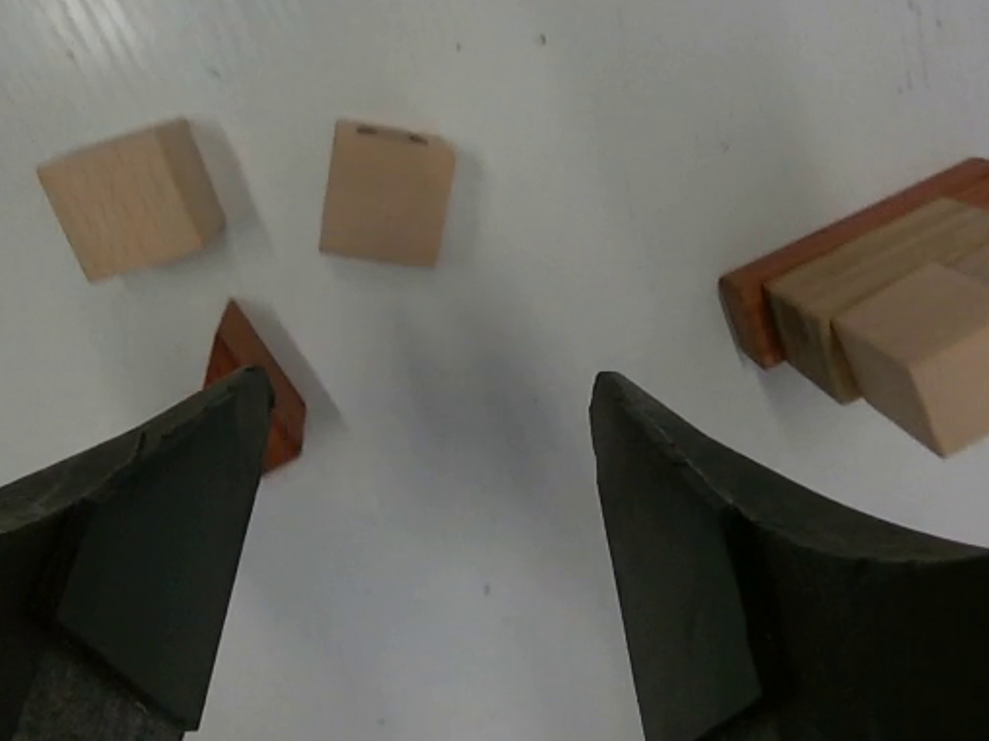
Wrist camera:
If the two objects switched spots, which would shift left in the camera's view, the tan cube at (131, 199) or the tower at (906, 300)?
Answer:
the tower
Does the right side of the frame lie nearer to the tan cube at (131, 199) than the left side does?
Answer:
no
